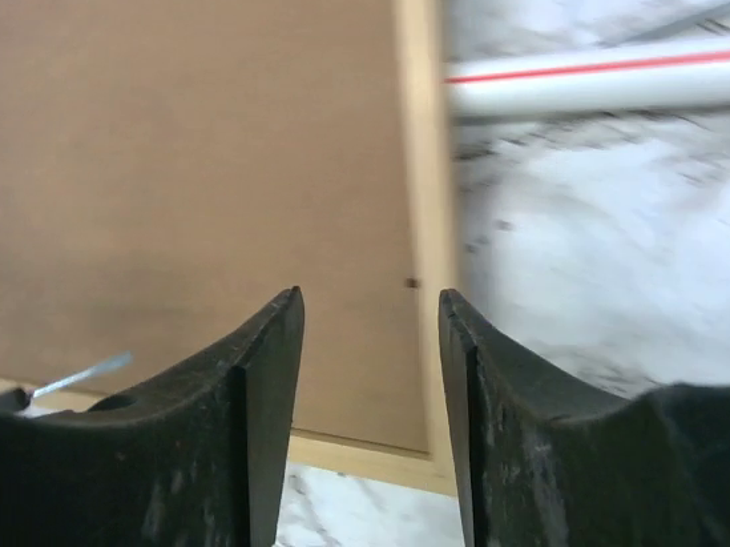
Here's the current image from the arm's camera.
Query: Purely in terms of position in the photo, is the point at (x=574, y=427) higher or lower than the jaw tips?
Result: lower
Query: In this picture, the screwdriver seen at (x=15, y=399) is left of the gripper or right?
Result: left
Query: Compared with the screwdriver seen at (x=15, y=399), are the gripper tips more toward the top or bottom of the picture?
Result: top
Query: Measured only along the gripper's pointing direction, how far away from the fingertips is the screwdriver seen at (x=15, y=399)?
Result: about 1.4 cm
